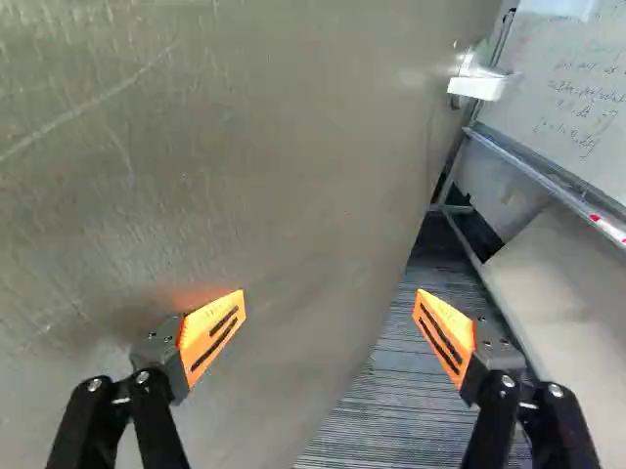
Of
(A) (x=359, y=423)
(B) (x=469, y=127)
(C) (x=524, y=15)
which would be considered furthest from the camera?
(B) (x=469, y=127)

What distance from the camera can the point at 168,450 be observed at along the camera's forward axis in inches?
2.99

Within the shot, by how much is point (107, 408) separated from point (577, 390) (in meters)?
1.333

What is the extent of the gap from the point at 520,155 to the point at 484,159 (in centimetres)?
85.0

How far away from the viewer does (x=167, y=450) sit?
0.249ft

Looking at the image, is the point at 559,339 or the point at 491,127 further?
the point at 491,127

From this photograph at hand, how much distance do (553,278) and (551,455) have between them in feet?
4.321

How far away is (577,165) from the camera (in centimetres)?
79.8

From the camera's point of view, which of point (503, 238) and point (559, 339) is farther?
point (503, 238)

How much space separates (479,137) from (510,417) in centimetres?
163.0

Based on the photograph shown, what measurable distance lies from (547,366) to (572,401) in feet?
4.113

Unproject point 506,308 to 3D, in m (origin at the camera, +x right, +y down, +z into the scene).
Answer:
(0.927, 0.325, 1.156)

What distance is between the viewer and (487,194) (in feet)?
5.694

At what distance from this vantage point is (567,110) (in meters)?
0.839

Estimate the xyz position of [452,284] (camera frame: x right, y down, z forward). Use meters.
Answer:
(0.766, 0.241, 1.357)

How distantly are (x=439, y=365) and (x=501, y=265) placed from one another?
713mm

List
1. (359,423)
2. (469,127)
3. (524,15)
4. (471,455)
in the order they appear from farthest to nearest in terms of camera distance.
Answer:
(469,127) → (524,15) → (359,423) → (471,455)

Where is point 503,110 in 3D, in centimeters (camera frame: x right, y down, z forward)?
(95.3, -69.5, 120.1)

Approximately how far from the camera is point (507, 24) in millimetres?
1155

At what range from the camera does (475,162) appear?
1.917 meters

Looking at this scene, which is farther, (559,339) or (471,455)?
(559,339)

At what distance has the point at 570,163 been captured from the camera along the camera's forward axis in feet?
2.704

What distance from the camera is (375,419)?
84.3 cm
